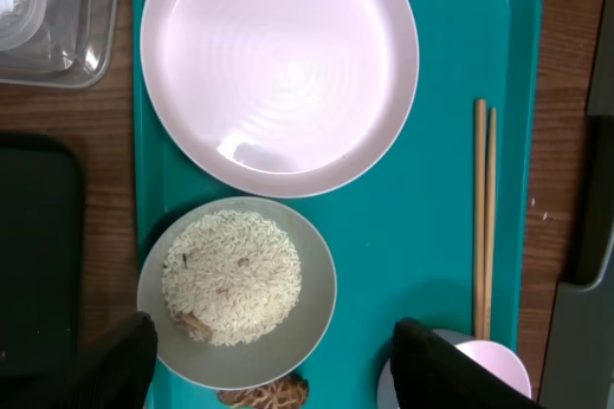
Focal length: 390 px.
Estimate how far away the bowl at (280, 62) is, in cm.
26.4
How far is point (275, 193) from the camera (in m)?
0.261
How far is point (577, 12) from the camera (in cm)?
33.1
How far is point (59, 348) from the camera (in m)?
0.254
